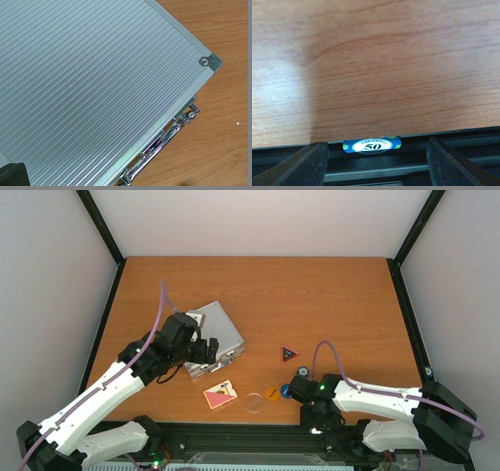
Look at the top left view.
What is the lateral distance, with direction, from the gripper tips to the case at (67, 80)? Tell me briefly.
It comes to 0.068 meters left.
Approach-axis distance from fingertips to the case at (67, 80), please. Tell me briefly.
0.133 meters forward.
